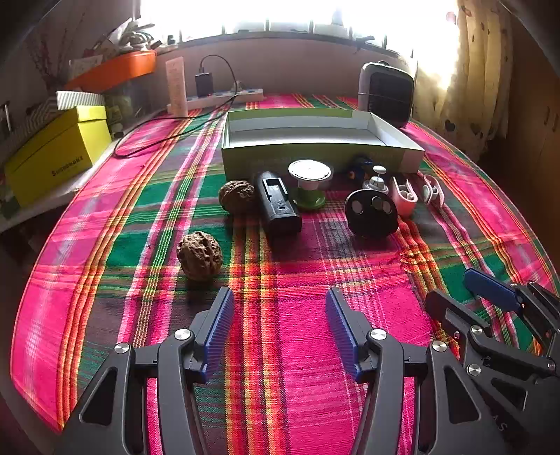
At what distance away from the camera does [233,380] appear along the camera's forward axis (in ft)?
0.304

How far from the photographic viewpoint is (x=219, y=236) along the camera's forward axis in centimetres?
16.0

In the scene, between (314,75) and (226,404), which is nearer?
(226,404)

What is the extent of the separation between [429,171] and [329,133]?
0.535ft

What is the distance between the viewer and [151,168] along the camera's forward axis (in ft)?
0.784

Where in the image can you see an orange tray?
(116,70)

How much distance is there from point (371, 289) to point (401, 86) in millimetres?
413

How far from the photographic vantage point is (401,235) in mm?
163

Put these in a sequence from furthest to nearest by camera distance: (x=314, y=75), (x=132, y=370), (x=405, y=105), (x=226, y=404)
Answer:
1. (x=314, y=75)
2. (x=405, y=105)
3. (x=226, y=404)
4. (x=132, y=370)

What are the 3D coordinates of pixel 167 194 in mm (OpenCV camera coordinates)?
(-116, -45, 199)

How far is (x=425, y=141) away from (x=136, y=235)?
0.509 metres

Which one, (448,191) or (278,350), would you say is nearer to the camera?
(278,350)

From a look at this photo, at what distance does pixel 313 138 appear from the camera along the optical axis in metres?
0.283

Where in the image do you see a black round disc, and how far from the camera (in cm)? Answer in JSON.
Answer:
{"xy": [371, 213], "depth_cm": 15.4}

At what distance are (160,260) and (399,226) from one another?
197mm

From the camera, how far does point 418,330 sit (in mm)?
108

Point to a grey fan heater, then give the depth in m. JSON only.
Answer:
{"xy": [386, 92], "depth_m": 0.313}

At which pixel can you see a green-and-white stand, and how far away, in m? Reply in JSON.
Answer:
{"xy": [310, 182], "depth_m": 0.157}

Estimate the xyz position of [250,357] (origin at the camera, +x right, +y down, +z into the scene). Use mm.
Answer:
(-16, 64, 102)

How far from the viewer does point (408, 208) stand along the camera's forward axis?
171mm

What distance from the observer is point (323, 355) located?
103 mm
